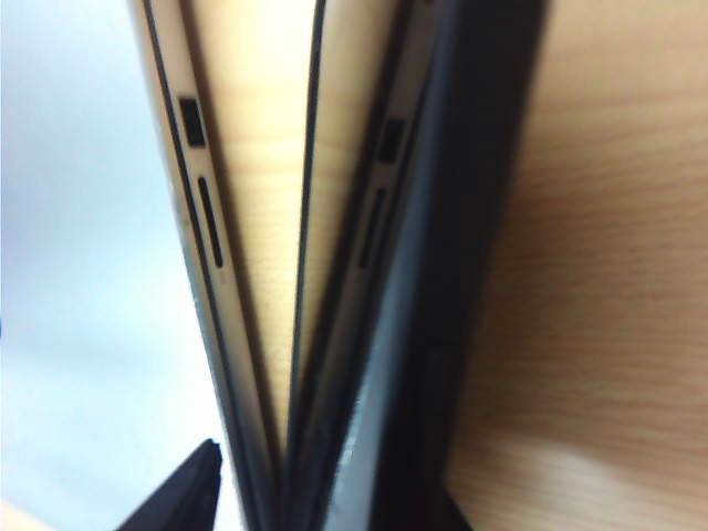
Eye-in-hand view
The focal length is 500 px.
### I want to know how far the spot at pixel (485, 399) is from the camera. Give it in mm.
It's about 121 mm away.

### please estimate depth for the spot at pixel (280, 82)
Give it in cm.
13.4 cm or so.

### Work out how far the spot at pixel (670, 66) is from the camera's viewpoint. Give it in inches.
About 3.4 in from the camera.

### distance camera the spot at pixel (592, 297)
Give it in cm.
The depth is 10.2 cm.

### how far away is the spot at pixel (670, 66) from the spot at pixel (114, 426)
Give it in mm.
About 205 mm, straight-line.

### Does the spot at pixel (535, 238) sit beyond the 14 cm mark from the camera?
No.

